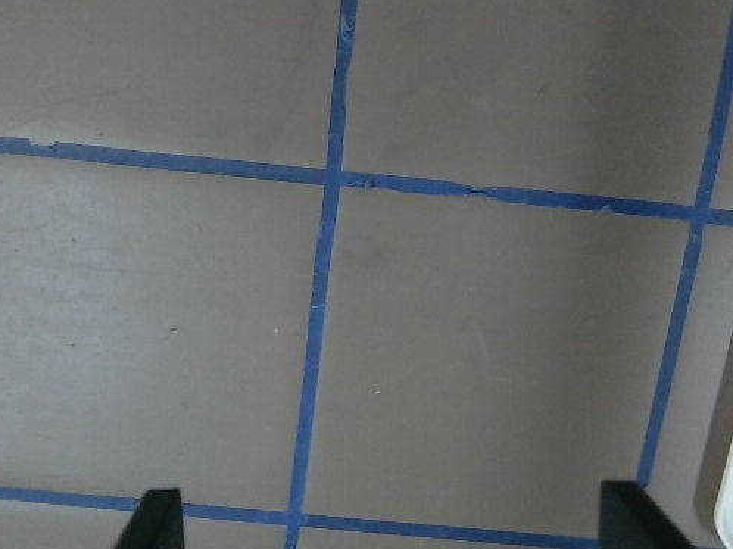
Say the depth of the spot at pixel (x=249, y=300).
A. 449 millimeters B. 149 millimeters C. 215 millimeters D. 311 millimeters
A
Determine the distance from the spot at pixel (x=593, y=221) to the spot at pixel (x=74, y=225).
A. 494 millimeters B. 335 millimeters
B
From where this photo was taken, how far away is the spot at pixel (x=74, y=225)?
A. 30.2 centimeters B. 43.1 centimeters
B
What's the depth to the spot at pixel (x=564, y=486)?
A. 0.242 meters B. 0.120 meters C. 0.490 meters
C
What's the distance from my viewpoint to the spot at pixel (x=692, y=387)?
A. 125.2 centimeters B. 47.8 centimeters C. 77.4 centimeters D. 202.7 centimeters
B
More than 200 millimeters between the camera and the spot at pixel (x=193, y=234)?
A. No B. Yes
B
